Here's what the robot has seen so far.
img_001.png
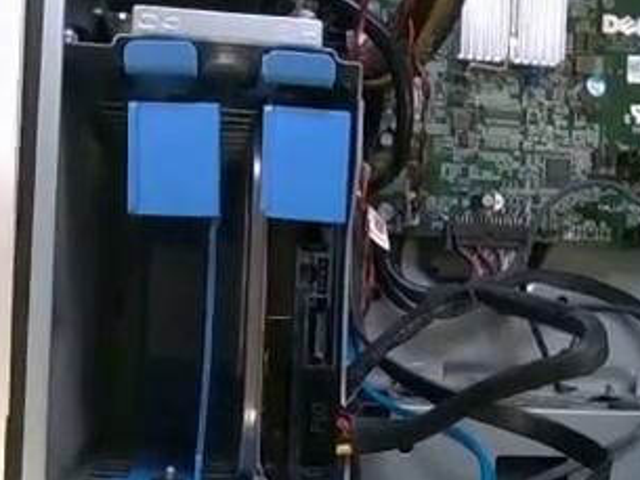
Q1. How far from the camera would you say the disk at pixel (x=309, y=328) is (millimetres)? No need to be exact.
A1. About 198 millimetres

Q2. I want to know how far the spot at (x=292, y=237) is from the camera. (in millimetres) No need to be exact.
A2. About 200 millimetres

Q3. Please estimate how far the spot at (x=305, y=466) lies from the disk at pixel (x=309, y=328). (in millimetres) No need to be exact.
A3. About 33 millimetres

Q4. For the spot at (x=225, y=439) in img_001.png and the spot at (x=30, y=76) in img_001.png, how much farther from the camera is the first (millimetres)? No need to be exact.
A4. About 53 millimetres

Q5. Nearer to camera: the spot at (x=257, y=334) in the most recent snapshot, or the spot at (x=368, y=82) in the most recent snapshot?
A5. The spot at (x=257, y=334) in the most recent snapshot

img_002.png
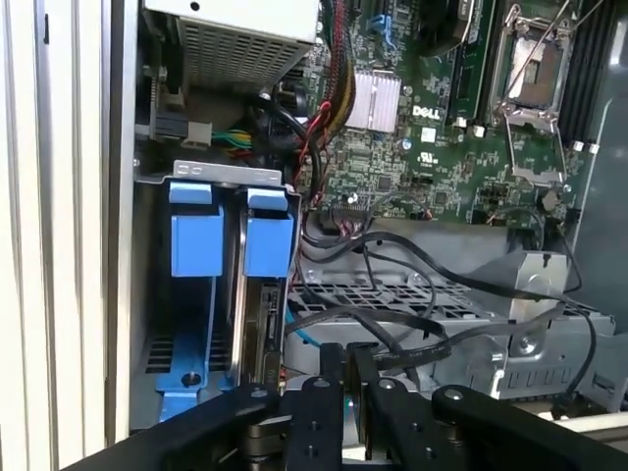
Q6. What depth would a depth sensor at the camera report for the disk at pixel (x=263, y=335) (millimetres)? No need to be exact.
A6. About 186 millimetres

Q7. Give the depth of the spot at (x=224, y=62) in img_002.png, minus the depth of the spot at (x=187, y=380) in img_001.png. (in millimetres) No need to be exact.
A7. -131 millimetres

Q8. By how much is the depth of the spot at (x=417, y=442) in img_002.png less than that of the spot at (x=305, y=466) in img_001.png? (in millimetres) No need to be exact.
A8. 117 millimetres

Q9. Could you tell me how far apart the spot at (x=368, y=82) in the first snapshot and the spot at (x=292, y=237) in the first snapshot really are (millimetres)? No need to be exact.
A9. About 110 millimetres

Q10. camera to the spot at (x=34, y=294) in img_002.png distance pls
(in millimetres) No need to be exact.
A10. About 278 millimetres

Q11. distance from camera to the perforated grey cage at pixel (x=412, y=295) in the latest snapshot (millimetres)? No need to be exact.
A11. About 322 millimetres

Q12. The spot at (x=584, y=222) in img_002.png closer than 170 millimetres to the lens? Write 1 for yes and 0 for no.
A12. 0

